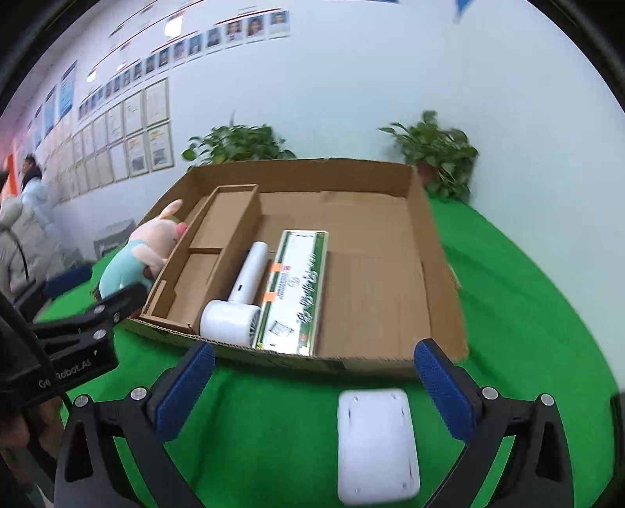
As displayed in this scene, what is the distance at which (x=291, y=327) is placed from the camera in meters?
0.216

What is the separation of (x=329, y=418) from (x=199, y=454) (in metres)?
0.125

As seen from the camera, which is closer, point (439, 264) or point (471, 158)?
point (439, 264)

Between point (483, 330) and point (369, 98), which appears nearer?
point (483, 330)

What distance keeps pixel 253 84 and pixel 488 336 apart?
53.25 inches

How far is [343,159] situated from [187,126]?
1.234m

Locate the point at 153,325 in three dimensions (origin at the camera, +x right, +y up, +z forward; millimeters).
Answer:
(-161, -69, 196)

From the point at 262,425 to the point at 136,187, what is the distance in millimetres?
1862

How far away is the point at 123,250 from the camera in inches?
8.97

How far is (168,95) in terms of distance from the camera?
1.042 meters

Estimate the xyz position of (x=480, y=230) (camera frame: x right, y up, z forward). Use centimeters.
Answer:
(48.0, 7.6, 56.8)

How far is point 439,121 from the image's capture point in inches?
37.35

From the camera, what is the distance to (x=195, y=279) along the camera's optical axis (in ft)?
0.885

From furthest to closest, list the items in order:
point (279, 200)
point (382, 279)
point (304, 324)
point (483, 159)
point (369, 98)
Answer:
point (369, 98), point (483, 159), point (279, 200), point (382, 279), point (304, 324)

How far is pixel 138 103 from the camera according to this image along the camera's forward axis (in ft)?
3.500

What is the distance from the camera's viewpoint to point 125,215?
151.5 cm

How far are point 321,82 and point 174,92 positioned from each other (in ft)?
2.906

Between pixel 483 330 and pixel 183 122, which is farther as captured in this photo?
pixel 183 122

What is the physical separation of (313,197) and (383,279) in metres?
0.208

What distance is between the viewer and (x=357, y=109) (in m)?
1.004

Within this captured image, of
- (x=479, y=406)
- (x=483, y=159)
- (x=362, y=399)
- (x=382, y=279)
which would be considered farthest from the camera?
(x=483, y=159)

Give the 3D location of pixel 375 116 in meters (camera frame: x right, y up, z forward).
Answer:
(0.302, 0.676, 1.008)

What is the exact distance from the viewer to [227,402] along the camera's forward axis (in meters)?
0.189
